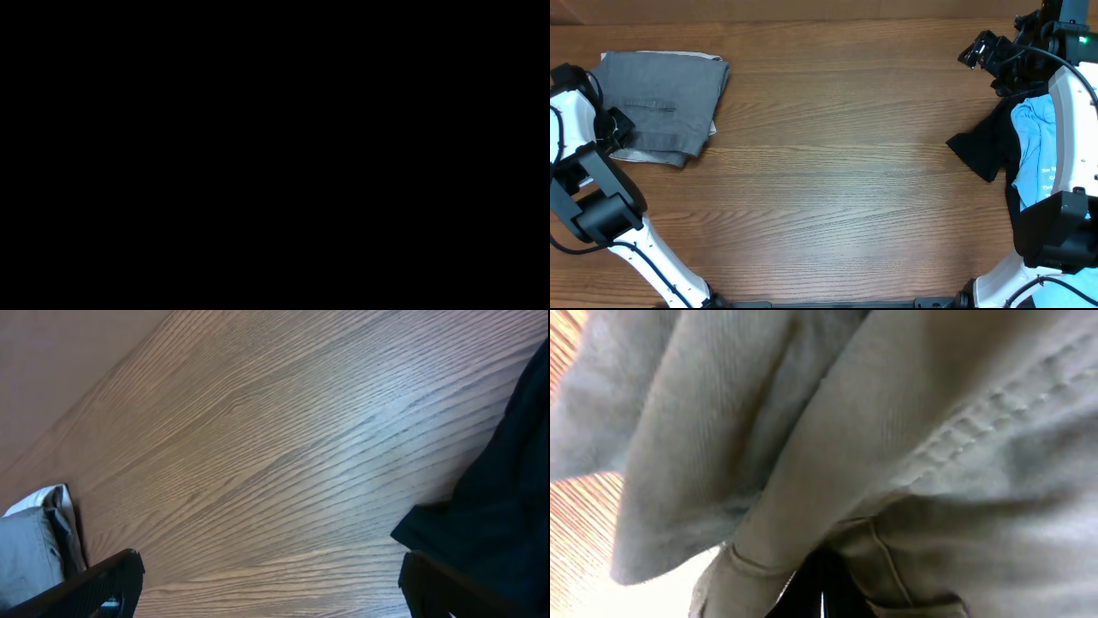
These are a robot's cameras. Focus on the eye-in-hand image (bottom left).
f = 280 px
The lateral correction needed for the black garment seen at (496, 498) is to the right.
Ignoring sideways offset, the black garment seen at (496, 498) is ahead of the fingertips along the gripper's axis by 12.3 centimetres.
